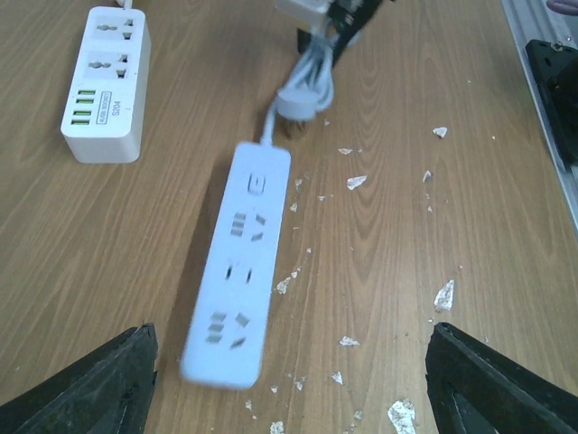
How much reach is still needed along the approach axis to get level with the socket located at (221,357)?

about 7.6 cm

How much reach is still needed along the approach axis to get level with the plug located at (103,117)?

about 20.2 cm

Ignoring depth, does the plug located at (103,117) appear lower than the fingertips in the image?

no

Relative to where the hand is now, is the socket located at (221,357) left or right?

left

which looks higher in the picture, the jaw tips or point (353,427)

the jaw tips

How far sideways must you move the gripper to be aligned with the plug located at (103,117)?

14.0 cm left

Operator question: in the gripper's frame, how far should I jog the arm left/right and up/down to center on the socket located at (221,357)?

3.8 cm left and 8.4 cm down

